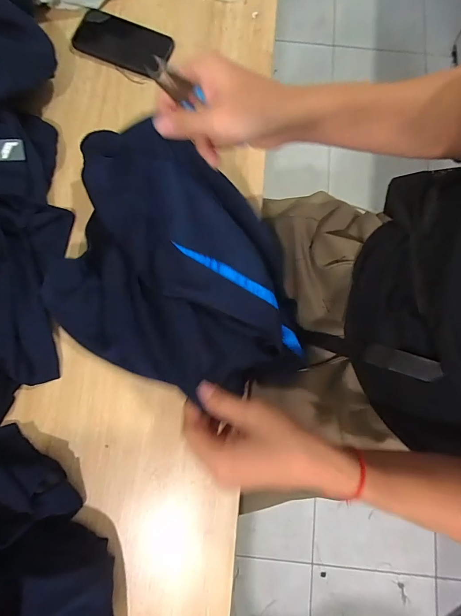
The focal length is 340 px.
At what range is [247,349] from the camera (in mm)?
410

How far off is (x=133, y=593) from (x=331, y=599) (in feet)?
3.623

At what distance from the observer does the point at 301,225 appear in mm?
527

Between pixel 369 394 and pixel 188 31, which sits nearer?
pixel 369 394

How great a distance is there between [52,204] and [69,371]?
9.65 inches

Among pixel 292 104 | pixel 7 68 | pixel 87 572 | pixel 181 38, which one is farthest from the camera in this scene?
pixel 181 38

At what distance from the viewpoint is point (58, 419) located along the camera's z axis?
44.4 centimetres

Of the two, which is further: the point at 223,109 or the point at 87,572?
the point at 87,572

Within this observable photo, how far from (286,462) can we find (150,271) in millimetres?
255

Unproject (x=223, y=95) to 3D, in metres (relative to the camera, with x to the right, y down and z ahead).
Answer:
(-0.006, -0.198, 0.308)

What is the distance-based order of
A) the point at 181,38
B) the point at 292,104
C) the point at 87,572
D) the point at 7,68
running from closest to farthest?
1. the point at 292,104
2. the point at 87,572
3. the point at 7,68
4. the point at 181,38

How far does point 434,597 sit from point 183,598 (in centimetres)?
122.2

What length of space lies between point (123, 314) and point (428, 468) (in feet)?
1.185

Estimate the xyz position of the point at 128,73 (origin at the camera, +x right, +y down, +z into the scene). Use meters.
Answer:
(-0.162, -0.371, 0.520)

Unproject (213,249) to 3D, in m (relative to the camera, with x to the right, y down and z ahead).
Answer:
(-0.020, -0.070, 0.396)

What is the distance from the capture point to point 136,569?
427mm

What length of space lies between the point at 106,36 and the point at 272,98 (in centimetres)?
39.3

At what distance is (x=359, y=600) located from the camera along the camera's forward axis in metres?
1.209

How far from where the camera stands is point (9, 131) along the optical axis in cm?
42.8

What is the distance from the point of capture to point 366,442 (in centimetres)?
43.6

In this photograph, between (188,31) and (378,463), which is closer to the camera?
(378,463)

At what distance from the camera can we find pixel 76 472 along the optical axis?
17.07 inches

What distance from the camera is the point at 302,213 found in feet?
1.753
